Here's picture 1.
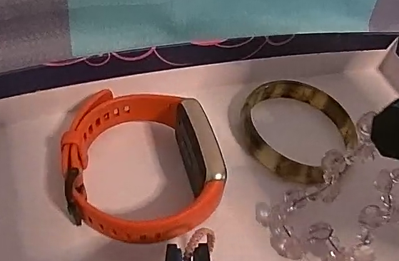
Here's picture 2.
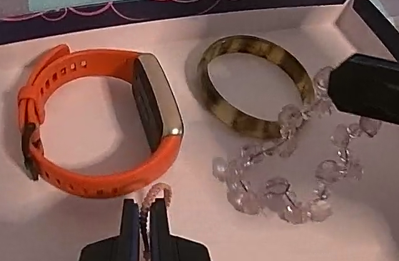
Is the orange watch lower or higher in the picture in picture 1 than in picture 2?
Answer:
lower
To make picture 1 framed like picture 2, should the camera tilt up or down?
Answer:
down
